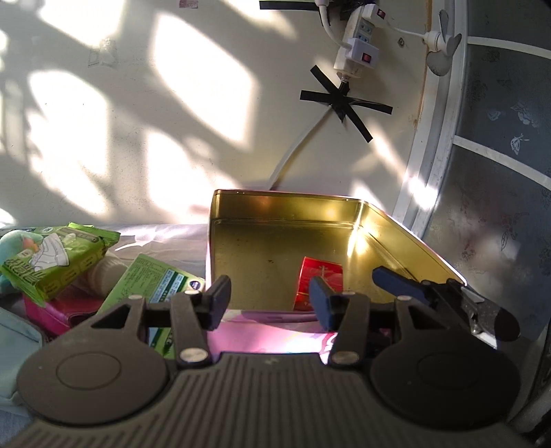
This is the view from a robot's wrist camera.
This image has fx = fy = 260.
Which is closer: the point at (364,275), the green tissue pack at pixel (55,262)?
green tissue pack at pixel (55,262)
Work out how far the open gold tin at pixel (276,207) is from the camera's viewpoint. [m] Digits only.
0.478
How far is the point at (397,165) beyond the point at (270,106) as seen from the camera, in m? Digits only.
0.161
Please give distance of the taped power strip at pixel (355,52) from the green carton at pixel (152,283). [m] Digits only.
0.444
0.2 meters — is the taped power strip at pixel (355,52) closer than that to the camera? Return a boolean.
false
